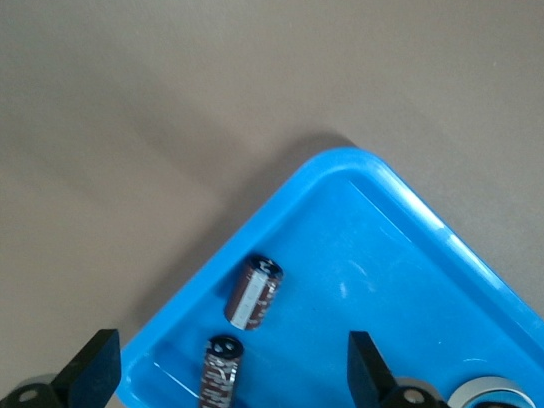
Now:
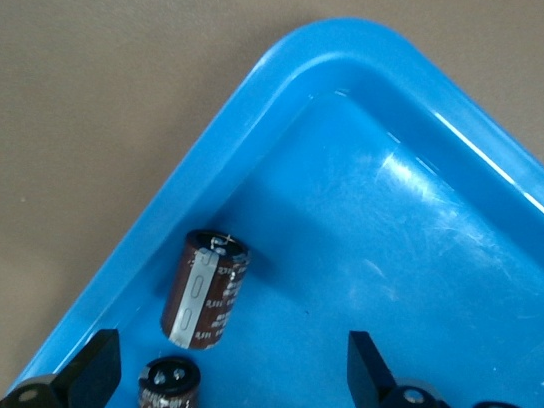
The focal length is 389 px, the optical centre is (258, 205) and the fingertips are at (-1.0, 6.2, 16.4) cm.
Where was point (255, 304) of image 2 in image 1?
[282, 303]
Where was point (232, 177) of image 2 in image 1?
[277, 228]
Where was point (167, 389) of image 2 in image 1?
[224, 355]
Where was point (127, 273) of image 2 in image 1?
[207, 283]
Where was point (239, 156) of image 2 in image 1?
[282, 219]
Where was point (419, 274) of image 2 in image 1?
[386, 288]
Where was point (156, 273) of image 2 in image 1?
[221, 281]
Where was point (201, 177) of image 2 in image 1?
[262, 230]
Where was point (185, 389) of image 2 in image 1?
[236, 355]
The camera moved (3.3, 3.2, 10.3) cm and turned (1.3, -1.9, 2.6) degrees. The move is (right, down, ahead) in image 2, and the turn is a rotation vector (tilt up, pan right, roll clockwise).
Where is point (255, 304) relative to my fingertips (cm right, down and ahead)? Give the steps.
In image 1: (282, 303)
Lens distortion: small
With the camera's turn undone = (282, 303) rotated by (-1.3, 1.9, -2.6) degrees = (300, 311)
Disparity in x = 300 - 255 = 45 px
Pixels from centre = 300 - 258 = 42 px
Depth = (focal length * move right - pixels from centre * move ahead) / disparity = (389 * 3.3 - 42 * 10.3) / 45 = (1283.7 - 432.6) / 45 = 851.1 / 45 = 18.9 cm
Right of the camera = (x - centre x) * depth / focal length = (255 - 258) * 18.9 / 389 = -0.1 cm
Down from the camera = (y - centre y) * depth / focal length = (304 - 205) * 18.9 / 389 = 4.8 cm
From the fingertips = (right, down, depth) - fingertips = (-0.1, 4.8, 18.9) - (-1.0, 6.2, 16.4) = (0.9, -1.4, 2.5) cm
Between the fingers? no
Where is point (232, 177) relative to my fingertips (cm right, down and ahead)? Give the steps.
In image 1: (277, 228)
Lens distortion: small
With the camera's turn undone = (277, 228) rotated by (-1.3, 1.9, -2.6) degrees = (291, 236)
Disparity in x = 291 - 232 = 59 px
Pixels from centre = 291 - 258 = 33 px
Depth = (focal length * move right - pixels from centre * move ahead) / disparity = (389 * 3.3 - 33 * 10.3) / 59 = (1283.7 - 339.9) / 59 = 943.8 / 59 = 16.0 cm
Right of the camera = (x - centre x) * depth / focal length = (232 - 258) * 16.0 / 389 = -1.1 cm
Down from the camera = (y - centre y) * depth / focal length = (177 - 205) * 16.0 / 389 = -1.2 cm
From the fingertips = (right, down, depth) - fingertips = (-1.1, -1.2, 16.0) - (-1.0, 6.2, 16.4) = (-0.1, -7.4, -0.4) cm
Between the fingers? no
